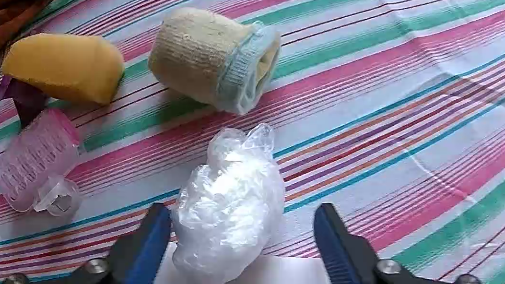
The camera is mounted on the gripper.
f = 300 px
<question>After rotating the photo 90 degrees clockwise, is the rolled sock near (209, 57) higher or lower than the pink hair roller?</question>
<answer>lower</answer>
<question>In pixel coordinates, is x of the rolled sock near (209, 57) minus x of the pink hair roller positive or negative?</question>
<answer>positive</answer>
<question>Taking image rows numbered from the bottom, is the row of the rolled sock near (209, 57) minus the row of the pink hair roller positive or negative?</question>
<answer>positive</answer>
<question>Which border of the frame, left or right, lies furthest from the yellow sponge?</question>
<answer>right</answer>
